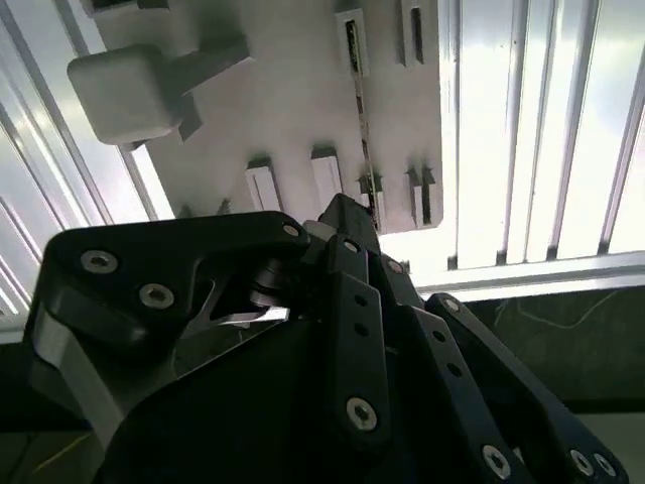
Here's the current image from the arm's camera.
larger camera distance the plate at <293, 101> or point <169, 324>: the plate at <293, 101>
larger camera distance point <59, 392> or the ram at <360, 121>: the ram at <360, 121>
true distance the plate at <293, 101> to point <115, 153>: 143 millimeters
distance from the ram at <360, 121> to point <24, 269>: 330 millimeters
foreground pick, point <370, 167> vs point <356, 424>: point <356, 424>
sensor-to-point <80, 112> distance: 283 millimeters
